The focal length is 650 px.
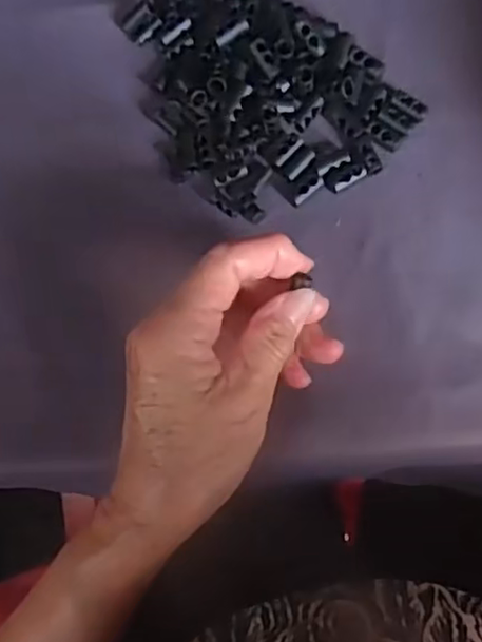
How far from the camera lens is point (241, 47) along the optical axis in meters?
0.363

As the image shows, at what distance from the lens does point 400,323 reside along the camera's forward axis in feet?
1.075

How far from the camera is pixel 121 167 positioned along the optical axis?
1.210 feet

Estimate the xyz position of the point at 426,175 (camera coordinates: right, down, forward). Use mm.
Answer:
(95, -69, 347)

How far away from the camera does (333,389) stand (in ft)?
1.067

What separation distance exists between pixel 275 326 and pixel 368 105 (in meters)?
0.141

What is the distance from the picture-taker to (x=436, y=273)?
1.094 ft

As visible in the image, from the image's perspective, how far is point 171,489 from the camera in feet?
0.841

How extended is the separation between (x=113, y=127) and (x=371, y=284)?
158mm

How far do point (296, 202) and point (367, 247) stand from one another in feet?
0.137

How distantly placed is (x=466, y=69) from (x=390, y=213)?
3.31 inches

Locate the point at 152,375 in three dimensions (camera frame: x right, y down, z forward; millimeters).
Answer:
(-33, 24, 259)

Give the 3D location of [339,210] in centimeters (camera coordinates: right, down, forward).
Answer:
(5.1, -5.1, 34.6)

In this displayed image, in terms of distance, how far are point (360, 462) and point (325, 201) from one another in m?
0.133

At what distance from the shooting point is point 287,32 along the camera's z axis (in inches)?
14.18

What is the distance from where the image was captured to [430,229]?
340 mm

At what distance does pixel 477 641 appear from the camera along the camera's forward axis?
29.8cm

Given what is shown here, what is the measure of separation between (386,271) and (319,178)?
57mm
